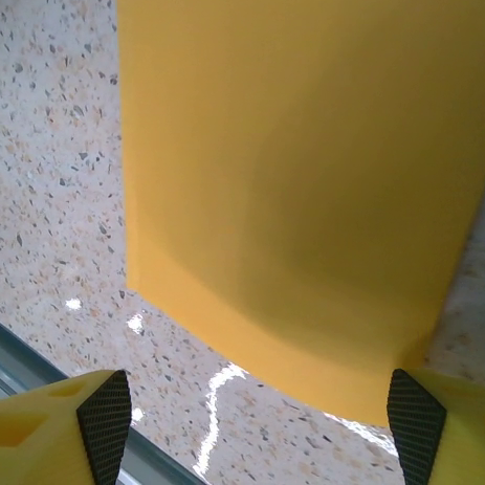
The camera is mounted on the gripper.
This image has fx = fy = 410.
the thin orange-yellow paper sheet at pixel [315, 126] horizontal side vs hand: Right
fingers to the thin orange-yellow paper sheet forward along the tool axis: 0.9 inches
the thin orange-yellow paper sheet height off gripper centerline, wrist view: Up 2.1 inches
